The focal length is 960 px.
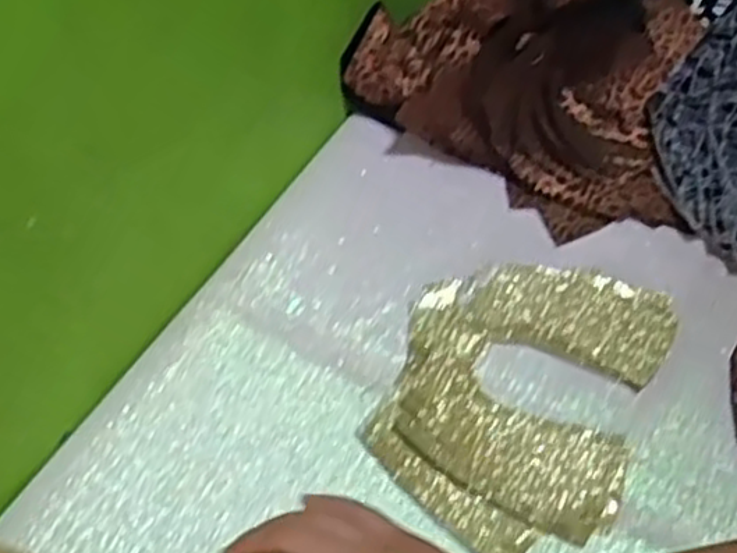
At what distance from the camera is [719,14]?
70.3 centimetres

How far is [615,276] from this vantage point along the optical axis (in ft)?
2.003

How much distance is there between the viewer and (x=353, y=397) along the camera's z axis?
0.576m

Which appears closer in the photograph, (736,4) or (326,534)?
(326,534)

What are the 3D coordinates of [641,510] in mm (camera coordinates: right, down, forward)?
(153, 132, 528)

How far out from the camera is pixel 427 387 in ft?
1.885

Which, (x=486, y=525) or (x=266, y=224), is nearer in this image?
(x=486, y=525)

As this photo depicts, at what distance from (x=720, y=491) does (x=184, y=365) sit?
324 mm

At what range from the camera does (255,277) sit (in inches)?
24.68

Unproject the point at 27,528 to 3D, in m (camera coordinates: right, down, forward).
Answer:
(-0.187, 0.139, 0.545)

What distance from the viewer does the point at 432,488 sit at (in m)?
0.543

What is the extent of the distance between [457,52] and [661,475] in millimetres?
297

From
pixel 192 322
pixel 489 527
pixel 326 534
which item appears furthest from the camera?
pixel 192 322

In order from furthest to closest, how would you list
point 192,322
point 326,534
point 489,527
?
1. point 192,322
2. point 489,527
3. point 326,534

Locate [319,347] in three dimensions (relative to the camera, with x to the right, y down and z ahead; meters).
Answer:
(-0.030, 0.044, 0.597)

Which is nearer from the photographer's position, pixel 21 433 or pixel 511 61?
pixel 21 433

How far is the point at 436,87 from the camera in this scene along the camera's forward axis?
628 mm

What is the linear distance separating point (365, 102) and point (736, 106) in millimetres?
258

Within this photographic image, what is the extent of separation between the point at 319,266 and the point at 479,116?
0.146 m

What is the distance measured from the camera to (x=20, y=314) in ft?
1.631

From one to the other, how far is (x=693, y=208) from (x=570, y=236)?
0.081 metres

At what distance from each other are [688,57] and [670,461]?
30.7 cm

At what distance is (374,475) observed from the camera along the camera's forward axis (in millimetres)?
548
